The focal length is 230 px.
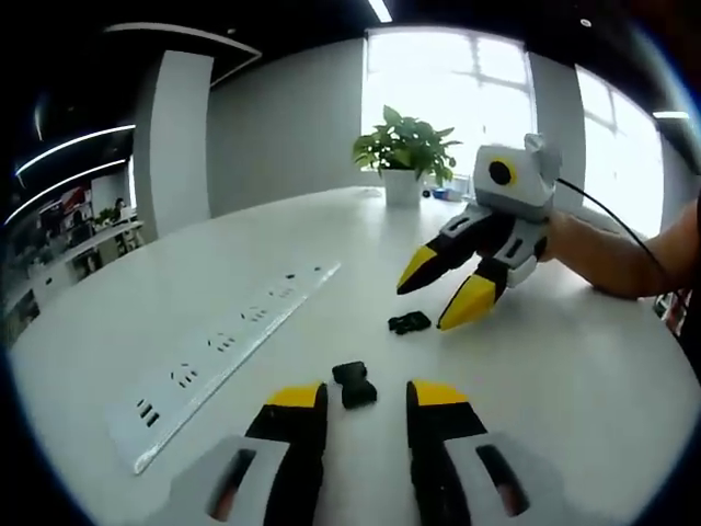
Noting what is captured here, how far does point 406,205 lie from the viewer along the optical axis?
771 mm

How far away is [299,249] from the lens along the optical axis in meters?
0.340

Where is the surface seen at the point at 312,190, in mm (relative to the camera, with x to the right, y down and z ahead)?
(-509, -896, 2307)

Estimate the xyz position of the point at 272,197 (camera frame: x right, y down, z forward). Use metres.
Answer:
(-1.012, -0.879, 2.412)

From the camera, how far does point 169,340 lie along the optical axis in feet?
0.464

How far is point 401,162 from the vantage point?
0.699 meters

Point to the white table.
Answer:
[570,373]

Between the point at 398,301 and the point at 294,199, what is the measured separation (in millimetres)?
805

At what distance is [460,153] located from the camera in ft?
6.220

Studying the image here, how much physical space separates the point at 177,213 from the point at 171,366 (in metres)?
2.359

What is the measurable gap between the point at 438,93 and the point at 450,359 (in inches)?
99.49

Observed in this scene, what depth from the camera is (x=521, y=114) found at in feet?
4.791

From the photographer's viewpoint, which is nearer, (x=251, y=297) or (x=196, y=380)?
(x=196, y=380)

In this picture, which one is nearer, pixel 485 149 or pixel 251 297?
pixel 485 149

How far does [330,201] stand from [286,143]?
1869 mm

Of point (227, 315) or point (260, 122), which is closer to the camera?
point (227, 315)

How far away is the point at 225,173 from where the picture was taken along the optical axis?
2314mm

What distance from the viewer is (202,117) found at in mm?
1602
